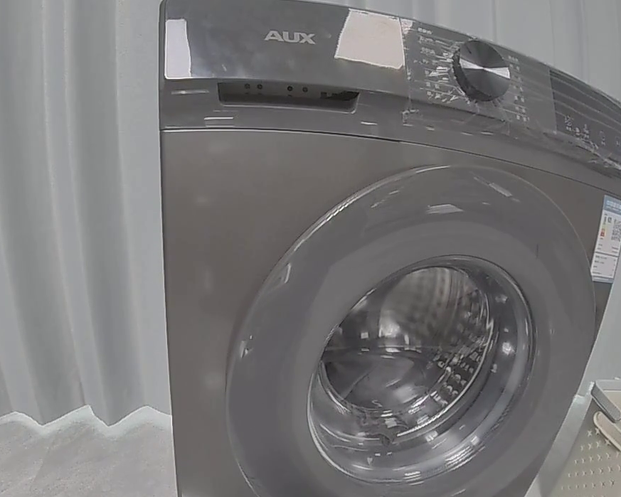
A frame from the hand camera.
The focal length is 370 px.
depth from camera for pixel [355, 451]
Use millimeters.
roughly 446 millimeters
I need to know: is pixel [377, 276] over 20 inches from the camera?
no
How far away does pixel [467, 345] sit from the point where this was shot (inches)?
roughly 21.1 inches
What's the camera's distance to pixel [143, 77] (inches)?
roughly 30.6 inches
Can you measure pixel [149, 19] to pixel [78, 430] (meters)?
roughly 1.091 meters
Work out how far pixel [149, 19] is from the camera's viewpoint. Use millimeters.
roughly 750 millimeters
